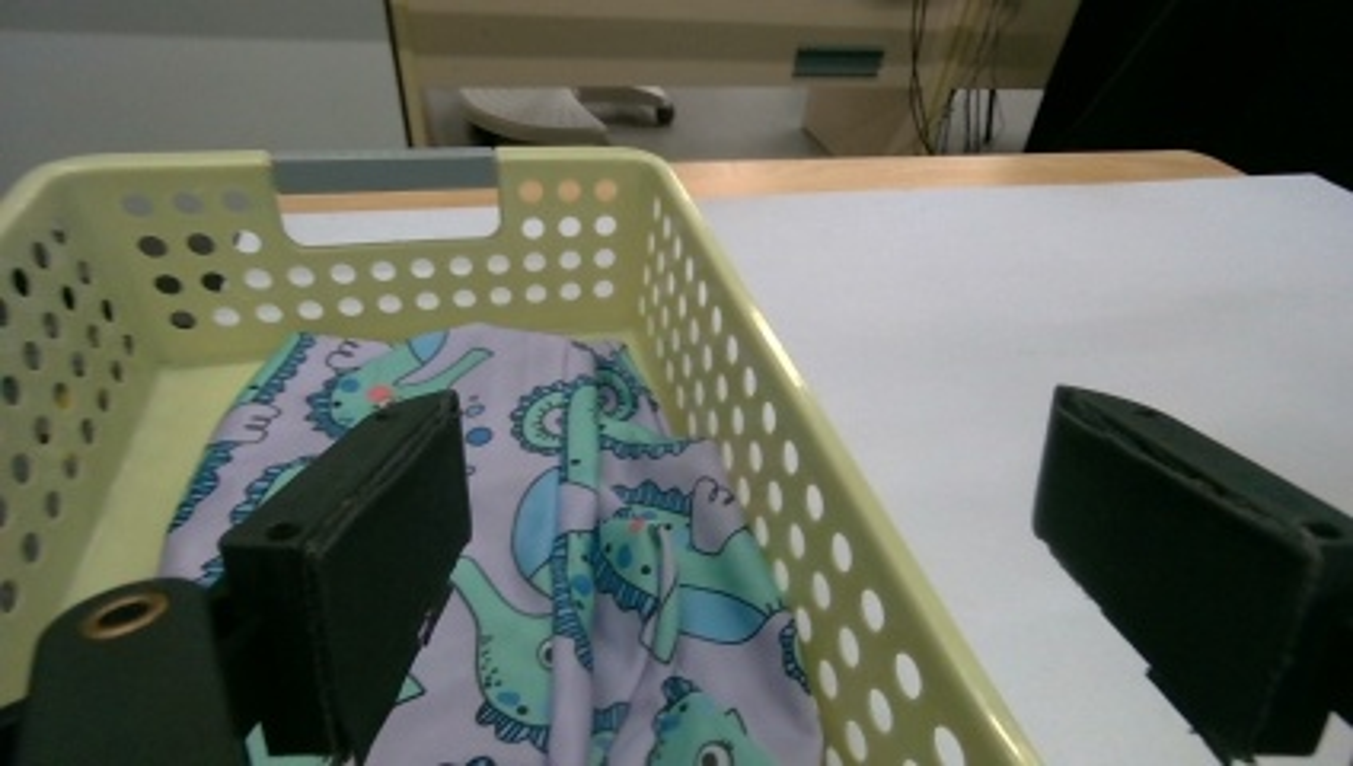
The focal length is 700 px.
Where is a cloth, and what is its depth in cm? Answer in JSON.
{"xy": [639, 560], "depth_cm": 18.9}
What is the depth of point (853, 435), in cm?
28.9
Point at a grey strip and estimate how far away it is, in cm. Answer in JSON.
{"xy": [381, 173], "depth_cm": 25.6}
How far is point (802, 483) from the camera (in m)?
0.17
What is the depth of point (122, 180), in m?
0.23
